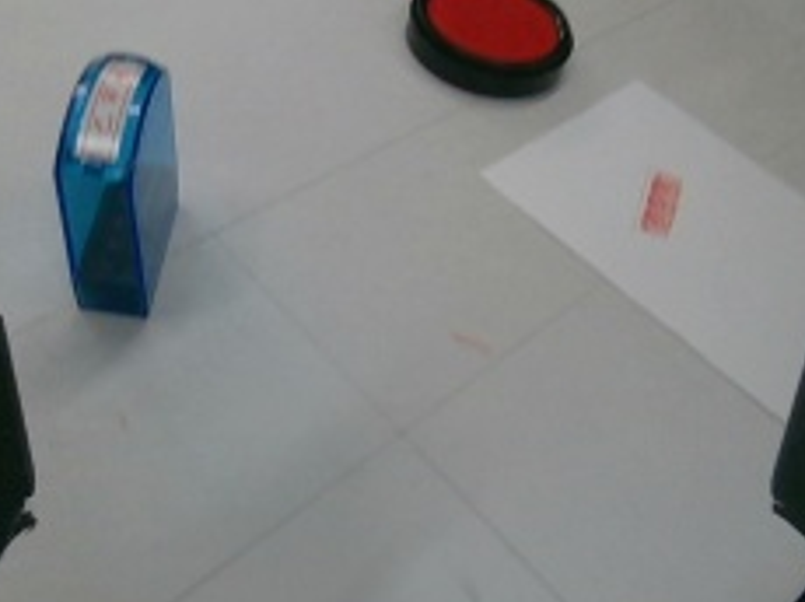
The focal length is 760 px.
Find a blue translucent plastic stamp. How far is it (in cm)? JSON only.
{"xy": [117, 152], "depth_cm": 18.3}
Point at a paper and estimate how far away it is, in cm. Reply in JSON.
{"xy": [687, 225], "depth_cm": 28.4}
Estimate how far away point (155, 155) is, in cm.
20.5
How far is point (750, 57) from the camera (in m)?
0.348
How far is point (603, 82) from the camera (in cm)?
32.0
